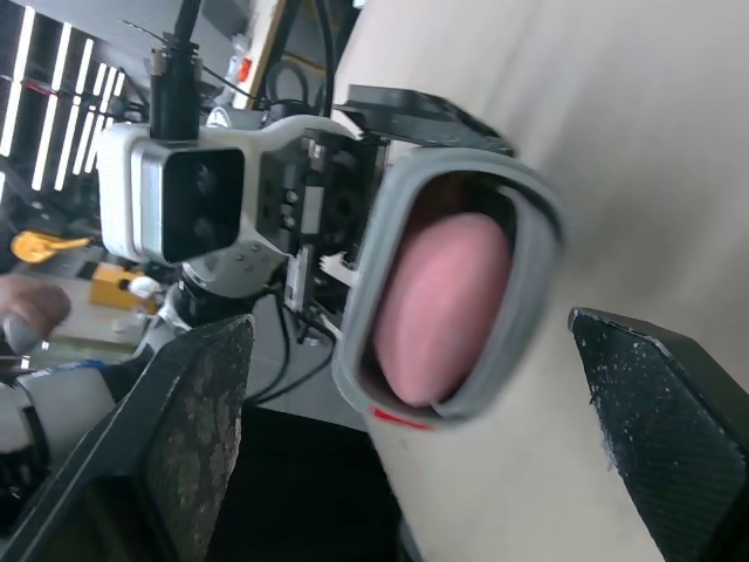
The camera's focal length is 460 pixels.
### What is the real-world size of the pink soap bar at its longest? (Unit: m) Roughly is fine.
Measured along its longest side, the pink soap bar is about 0.04 metres.

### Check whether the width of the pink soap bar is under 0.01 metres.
No.

